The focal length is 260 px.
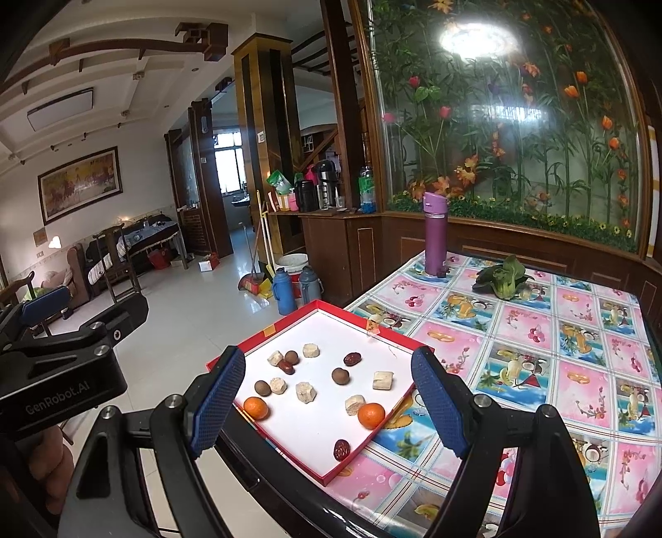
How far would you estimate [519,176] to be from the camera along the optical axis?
3.373 feet

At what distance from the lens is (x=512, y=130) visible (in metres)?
0.922

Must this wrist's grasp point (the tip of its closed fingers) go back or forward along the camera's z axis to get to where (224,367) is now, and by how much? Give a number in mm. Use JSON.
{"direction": "back", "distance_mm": 34}

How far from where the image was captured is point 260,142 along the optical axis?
1962mm

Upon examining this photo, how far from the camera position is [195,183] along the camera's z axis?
355.3cm

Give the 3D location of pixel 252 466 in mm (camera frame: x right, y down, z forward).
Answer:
(-93, 229, 241)

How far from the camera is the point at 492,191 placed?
46.36 inches

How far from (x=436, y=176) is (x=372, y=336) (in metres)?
1.288

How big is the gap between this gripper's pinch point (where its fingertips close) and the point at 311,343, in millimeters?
323

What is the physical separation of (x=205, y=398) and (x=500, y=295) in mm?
616

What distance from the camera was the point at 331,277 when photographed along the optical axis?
76.55 inches

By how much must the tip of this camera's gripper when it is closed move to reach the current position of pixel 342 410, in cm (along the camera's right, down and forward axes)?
(1.8, 13.7, 17.9)

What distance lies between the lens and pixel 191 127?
9.472ft

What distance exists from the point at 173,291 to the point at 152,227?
1211 millimetres

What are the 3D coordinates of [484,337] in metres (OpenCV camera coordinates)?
(0.289, 0.108, 0.400)

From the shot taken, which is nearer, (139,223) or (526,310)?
(526,310)

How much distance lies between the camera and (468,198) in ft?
4.225

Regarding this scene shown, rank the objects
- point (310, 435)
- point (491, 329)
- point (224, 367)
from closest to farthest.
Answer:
point (224, 367)
point (310, 435)
point (491, 329)

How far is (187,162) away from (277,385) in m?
4.622

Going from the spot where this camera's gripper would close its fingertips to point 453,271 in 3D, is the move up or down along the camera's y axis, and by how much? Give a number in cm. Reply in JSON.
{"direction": "up", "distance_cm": 6.1}

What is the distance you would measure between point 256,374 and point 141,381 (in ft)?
5.195

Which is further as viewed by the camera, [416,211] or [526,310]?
[416,211]

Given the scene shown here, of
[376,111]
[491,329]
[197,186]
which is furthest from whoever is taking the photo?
[197,186]

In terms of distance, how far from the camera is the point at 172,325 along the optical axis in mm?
1948

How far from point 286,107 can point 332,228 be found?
133.3cm

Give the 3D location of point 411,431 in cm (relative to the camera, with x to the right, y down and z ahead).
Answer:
(10.5, 19.1, 26.7)

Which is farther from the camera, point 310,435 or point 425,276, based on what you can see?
point 425,276
